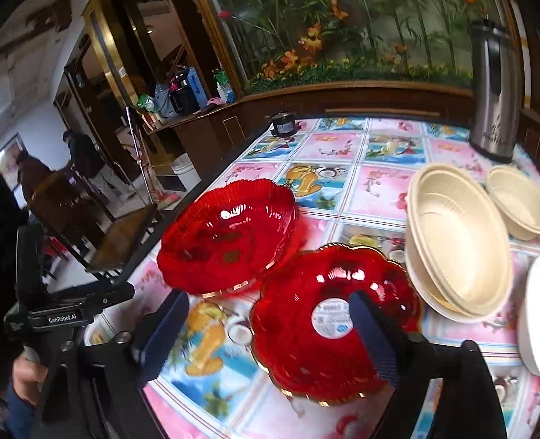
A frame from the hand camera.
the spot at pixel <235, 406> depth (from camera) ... 0.157 m.
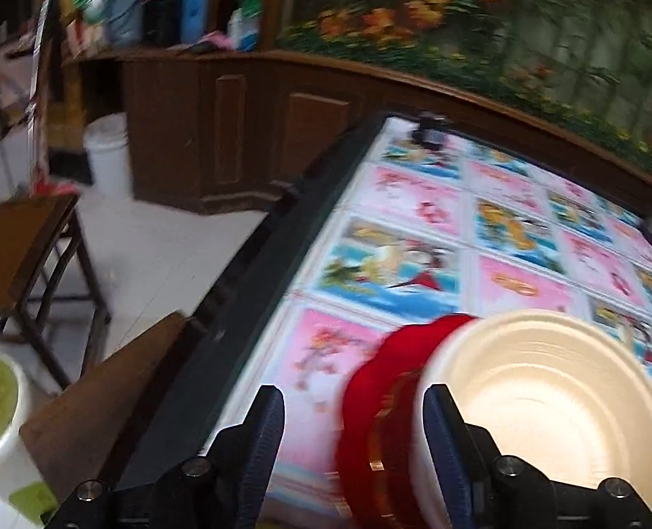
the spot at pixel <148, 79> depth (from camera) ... 1.294 m.
